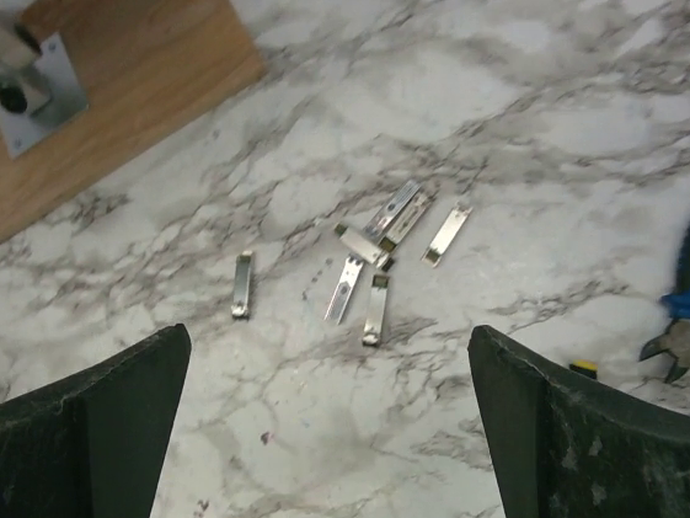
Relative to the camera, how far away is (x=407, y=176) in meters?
0.406

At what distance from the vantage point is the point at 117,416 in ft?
0.341

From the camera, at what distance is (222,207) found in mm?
442

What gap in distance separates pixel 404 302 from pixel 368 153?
5.19 inches

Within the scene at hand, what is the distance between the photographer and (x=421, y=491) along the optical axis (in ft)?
1.189

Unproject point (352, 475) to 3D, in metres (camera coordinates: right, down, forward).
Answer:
(0.006, 0.172, 0.376)

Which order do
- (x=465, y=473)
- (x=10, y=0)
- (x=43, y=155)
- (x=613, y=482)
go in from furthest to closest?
(x=10, y=0)
(x=43, y=155)
(x=465, y=473)
(x=613, y=482)

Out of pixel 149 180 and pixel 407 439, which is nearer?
pixel 407 439

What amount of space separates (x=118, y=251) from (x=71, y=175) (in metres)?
0.091

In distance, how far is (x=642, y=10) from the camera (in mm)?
385

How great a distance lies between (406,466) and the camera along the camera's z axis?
0.368 meters

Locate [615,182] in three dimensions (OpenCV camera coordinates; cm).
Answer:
(20.8, -5.8, 36.8)

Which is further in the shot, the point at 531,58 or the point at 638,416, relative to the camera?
the point at 531,58

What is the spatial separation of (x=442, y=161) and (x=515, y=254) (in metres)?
0.097

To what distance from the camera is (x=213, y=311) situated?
0.427 metres

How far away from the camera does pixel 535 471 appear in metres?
0.097

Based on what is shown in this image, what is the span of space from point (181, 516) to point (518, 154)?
41.3 cm

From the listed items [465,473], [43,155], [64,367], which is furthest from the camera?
[43,155]

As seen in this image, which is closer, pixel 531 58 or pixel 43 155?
pixel 531 58

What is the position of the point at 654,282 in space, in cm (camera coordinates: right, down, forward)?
(22.8, 1.7, 35.0)

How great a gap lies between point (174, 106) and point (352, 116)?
17.1 cm

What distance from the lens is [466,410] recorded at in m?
0.365

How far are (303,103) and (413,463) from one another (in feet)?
1.050
